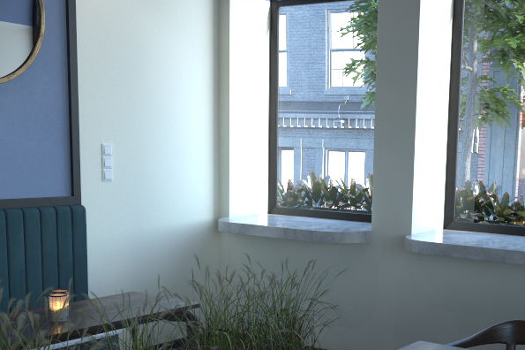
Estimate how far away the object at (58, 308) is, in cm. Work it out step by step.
Edge pixels: (58, 289), (58, 322)
Physical span ~ 15.1 cm
Span in the image = 322 - 289 = 33 px
Focal length ~ 780 px
Distance from the camera = focal length * physical span / span in the image = 780 * 15.1 / 33 = 356.9 cm
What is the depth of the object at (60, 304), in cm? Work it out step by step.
Edge pixels: (62, 289), (62, 316)
Physical span ~ 12.5 cm
Span in the image = 316 - 289 = 27 px
Distance from the camera = focal length * physical span / span in the image = 780 * 12.5 / 27 = 361.1 cm
